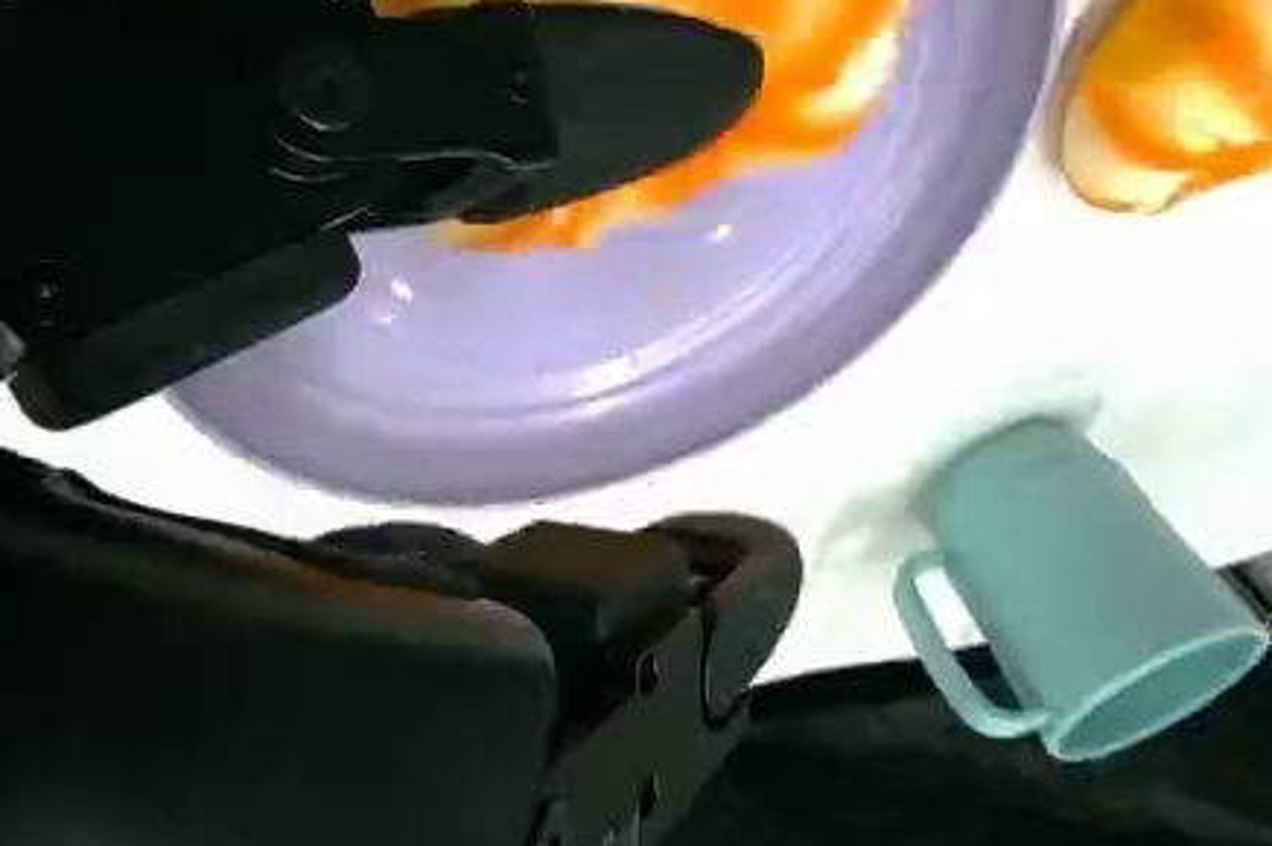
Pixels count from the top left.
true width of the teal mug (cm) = 12.5
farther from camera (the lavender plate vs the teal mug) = teal mug
